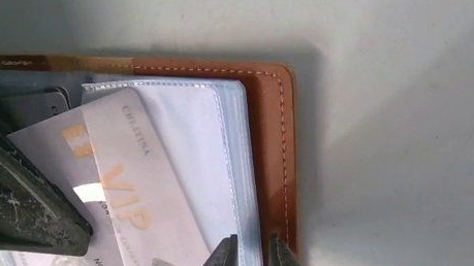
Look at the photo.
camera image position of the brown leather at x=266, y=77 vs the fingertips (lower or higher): higher
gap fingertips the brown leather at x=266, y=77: 2.2 inches
